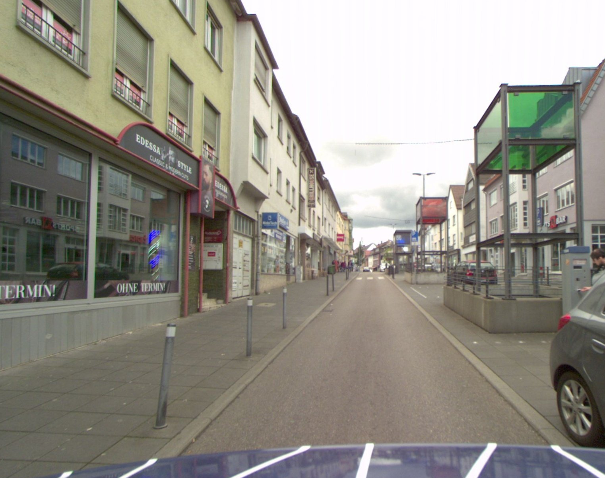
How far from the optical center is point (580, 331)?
8.04 ft

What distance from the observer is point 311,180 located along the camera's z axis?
2759cm

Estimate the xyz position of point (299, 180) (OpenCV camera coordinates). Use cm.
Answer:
(7, -382, 2444)

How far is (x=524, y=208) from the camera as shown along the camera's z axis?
2602cm

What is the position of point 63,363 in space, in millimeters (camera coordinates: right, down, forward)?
(-3485, 1888, 6106)

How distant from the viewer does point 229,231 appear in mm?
12540

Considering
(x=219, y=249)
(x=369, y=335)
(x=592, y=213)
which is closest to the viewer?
(x=369, y=335)

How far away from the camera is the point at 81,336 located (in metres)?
6.52

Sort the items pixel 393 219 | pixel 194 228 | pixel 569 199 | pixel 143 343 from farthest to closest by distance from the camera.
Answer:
1. pixel 393 219
2. pixel 569 199
3. pixel 194 228
4. pixel 143 343

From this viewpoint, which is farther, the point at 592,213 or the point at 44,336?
the point at 592,213

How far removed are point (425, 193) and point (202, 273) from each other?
66.0 ft

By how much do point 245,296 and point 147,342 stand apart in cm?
699

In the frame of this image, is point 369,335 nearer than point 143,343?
No

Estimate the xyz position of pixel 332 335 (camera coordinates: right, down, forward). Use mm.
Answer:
(724, 2183, 8046)

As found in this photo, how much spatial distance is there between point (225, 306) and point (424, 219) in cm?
1511

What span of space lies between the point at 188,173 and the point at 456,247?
48286 mm

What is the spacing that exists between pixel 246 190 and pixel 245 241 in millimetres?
2116

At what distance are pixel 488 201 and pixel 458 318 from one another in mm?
31795

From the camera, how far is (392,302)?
13416mm

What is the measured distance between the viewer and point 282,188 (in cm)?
1967

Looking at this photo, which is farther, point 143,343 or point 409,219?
point 409,219

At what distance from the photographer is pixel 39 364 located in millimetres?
5808

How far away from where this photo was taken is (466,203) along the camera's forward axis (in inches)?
1769
